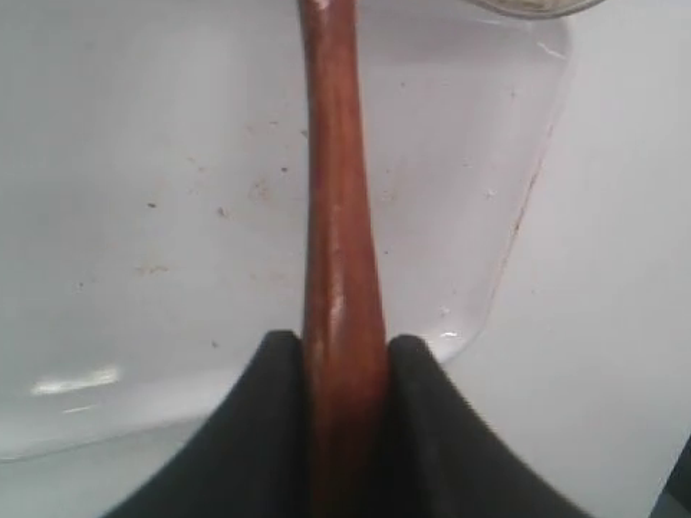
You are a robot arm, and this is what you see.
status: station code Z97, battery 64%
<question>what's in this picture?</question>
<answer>a long reddish-brown rod or handle held between dark gripper fingers, above a pale, see-through tray or lid with small specks on it.</answer>
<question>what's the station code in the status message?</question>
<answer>it's Z97</answer>
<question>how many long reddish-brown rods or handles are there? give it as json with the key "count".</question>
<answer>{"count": 1}</answer>
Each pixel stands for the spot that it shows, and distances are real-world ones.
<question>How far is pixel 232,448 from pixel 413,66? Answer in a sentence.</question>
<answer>The 3D distance between pixel 232,448 and pixel 413,66 comes to 226 mm.</answer>
